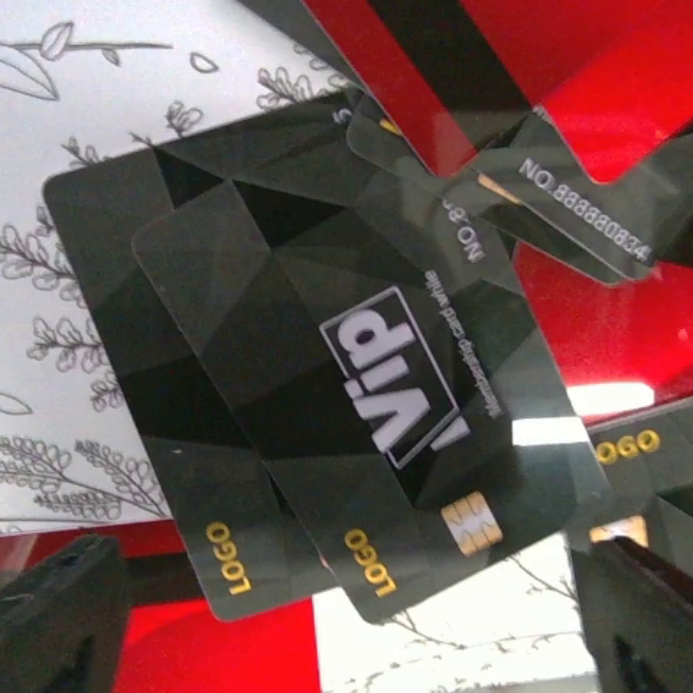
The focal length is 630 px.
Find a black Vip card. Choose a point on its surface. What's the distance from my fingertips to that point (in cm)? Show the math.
Where the fingertips would meet: at (358, 570), depth: about 9.5 cm
Black Vip card: at (345, 302), depth: about 10.5 cm
Forward = object depth - fingertip depth = 10.5 - 9.5 = 1.0 cm
Right of the fingertips: about -0.2 cm
Down from the fingertips: about -4.2 cm
Distance = sqrt(forward^2 + right^2 + down^2) = sqrt(1.0^2 + (-0.2)^2 + (-4.2)^2) = 4.3 cm
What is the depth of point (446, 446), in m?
0.114
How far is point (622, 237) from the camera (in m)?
0.107
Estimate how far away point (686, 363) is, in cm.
11.5
